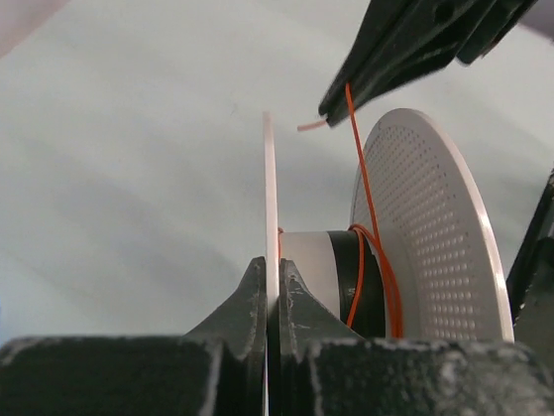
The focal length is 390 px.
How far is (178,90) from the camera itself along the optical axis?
1.719 feet

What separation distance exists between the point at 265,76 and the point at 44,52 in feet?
1.016

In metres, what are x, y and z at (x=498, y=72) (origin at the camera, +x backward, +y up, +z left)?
(-0.565, 0.198, -0.324)

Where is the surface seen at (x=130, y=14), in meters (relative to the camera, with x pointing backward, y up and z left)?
(-0.575, 0.286, 0.218)

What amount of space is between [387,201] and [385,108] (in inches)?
14.73

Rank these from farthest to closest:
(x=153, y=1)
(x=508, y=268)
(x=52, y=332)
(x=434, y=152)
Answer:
(x=153, y=1), (x=508, y=268), (x=52, y=332), (x=434, y=152)

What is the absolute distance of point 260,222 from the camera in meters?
0.455

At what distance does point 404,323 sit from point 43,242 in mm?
421

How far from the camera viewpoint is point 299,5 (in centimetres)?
60.0

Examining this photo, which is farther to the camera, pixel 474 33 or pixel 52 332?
pixel 52 332

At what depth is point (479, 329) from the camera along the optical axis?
0.119m

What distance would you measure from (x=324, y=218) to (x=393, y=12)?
0.304m

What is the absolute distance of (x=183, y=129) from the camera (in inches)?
19.69

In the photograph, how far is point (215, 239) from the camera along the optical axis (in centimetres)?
44.5

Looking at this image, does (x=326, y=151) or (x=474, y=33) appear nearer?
(x=474, y=33)

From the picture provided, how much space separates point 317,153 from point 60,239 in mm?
323

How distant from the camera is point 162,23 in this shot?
1.872 feet

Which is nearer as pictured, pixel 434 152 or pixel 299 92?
pixel 434 152

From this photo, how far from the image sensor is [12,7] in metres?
0.528

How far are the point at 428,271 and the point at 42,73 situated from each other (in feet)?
1.873

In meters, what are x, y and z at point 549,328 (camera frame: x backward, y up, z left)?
(-0.421, -0.134, -0.305)

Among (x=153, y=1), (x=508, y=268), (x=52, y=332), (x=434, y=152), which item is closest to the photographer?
(x=434, y=152)

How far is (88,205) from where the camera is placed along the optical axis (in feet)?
1.491
